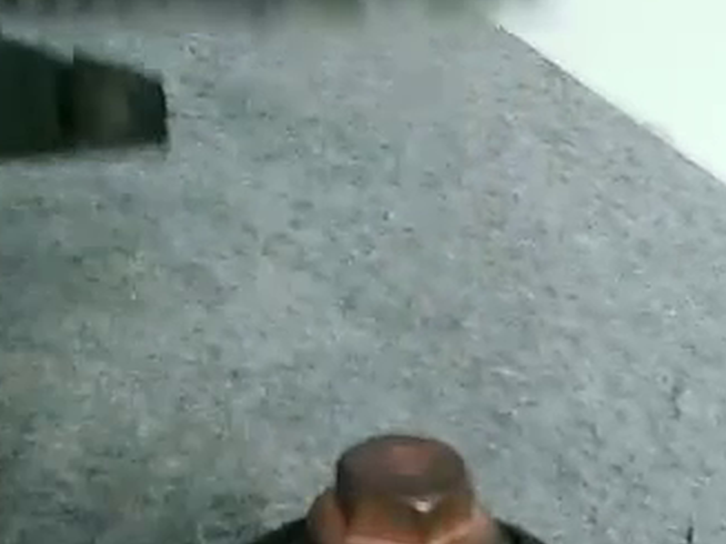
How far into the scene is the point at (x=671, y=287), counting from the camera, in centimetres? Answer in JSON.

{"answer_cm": 36.8}

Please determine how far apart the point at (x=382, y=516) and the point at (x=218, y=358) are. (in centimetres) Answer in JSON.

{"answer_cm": 16.7}

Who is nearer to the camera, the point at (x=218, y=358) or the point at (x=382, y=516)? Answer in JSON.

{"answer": "point at (x=382, y=516)"}

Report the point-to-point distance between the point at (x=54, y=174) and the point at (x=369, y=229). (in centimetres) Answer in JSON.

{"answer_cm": 9.8}

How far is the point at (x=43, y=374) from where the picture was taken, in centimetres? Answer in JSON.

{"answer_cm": 25.1}

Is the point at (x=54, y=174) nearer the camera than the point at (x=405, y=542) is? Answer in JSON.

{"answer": false}

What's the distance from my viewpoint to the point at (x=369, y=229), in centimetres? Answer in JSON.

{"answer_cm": 33.7}

